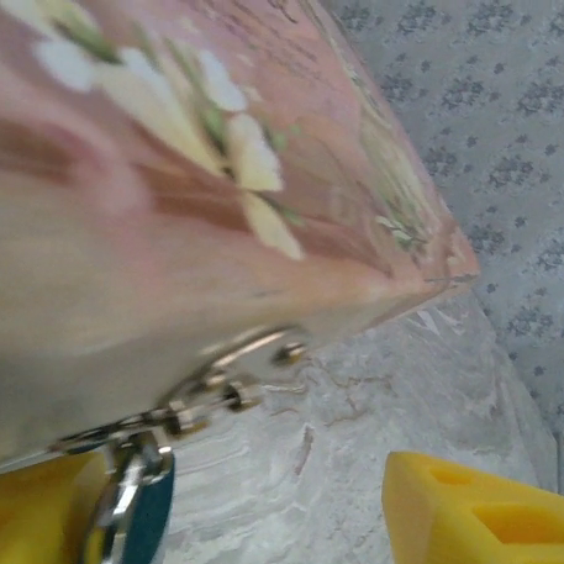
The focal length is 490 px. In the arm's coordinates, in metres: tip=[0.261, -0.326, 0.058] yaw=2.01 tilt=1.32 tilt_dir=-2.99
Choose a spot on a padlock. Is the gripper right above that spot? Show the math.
Padlock: at (148, 509)
Spot straight below the gripper: (114, 527)
Error right in the picture ≈ -0.022 m (measured in the arm's xy plane; from this camera angle, the point appears right of the landing spot)
Error up in the picture ≈ -0.012 m (measured in the arm's xy plane; from this camera angle, the point appears above the landing spot)
Picture right, in the arm's axes = (cos(yaw), sin(yaw)) = (cos(2.01), sin(2.01)) = (-0.425, 0.905)
Picture up, in the arm's axes = (-sin(yaw), cos(yaw)) = (-0.905, -0.425)
Move = error right × picture right + error up × picture up = -0.022 × (-0.425, 0.905) + (-0.012) × (-0.905, -0.425) = (0.020, -0.015) m
New position = tip + move = (0.261, -0.326) + (0.020, -0.015) = (0.281, -0.341) m
Length of the move = √(0.020² + (-0.015)²) = 0.025 m
Lined up (within 0.02 m)? 0.025 ≥ 0.02, so no
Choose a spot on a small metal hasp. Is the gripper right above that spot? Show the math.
Small metal hasp: at (232, 370)
Spot straight below the gripper: (114, 527)
Error right in the picture ≈ -0.029 m (measured in the arm's xy plane; from this camera angle, the point appears right of the landing spot)
Error up in the picture ≈ -0.001 m
Picture right, in the arm's axes = (cos(yaw), sin(yaw)) = (cos(2.01), sin(2.01)) = (-0.425, 0.905)
Picture up, in the arm's axes = (-sin(yaw), cos(yaw)) = (-0.905, -0.425)
Move = error right × picture right + error up × picture up = -0.029 × (-0.425, 0.905) + (-0.001) × (-0.905, -0.425) = (0.013, -0.026) m
New position = tip + move = (0.261, -0.326) + (0.013, -0.026) = (0.274, -0.352) m
Length of the move = √(0.013² + (-0.026)²) = 0.029 m
Lined up (within 0.02 m)? 0.029 ≥ 0.02, so no
